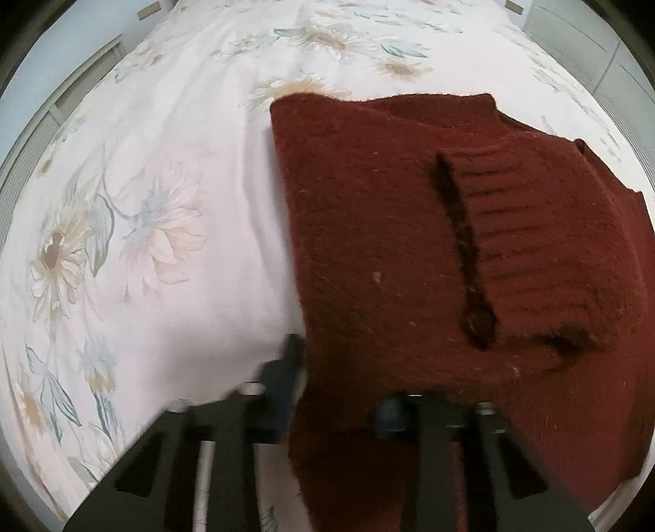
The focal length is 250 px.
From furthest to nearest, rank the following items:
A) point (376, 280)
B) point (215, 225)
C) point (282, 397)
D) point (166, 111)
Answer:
point (166, 111) > point (215, 225) > point (376, 280) > point (282, 397)

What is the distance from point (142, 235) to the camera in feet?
0.399

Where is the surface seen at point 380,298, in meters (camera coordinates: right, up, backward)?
(0.020, -0.009, -0.097)

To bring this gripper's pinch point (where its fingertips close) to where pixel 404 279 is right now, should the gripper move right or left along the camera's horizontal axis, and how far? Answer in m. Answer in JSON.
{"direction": "right", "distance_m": 0.030}

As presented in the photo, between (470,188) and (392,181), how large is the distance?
40 mm

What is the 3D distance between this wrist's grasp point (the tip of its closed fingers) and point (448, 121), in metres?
0.163

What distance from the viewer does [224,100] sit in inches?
5.70

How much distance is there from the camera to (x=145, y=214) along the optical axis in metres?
0.124

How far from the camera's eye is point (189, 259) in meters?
0.118

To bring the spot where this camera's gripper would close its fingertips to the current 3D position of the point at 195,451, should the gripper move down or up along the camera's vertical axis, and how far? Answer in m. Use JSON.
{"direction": "down", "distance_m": 0.020}

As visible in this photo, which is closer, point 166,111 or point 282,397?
point 282,397

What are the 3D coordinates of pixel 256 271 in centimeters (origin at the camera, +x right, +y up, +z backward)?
(-3.5, 0.2, -11.6)

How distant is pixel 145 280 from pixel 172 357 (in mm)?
48

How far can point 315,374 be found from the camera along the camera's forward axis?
9.7 cm

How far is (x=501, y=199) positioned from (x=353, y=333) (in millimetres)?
99

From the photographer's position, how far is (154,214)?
0.406ft

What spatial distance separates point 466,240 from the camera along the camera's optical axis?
10.4 cm

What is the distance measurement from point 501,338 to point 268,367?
100 mm

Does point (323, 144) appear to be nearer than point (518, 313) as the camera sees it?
No

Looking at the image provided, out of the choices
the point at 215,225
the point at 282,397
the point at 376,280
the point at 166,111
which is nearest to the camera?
the point at 282,397

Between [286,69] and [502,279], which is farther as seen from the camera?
[286,69]

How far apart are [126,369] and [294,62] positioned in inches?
10.48

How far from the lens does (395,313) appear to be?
0.096 m

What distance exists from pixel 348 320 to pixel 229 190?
0.096 meters

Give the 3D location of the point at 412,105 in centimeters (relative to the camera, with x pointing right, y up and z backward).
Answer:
(5.6, 11.4, -13.4)

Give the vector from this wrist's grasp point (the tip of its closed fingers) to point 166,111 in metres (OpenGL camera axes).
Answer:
(-0.139, 0.174, -0.015)

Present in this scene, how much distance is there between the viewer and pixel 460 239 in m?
0.106
